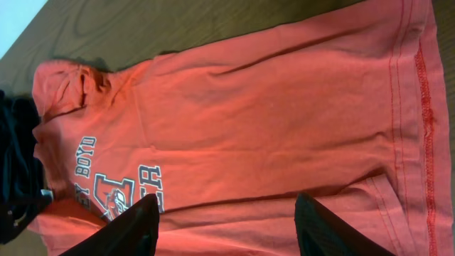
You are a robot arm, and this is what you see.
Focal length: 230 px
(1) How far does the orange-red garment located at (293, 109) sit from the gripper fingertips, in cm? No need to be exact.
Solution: 19
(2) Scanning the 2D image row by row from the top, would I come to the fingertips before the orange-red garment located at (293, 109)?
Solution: no
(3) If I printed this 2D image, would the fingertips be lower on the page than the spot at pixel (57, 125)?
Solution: yes
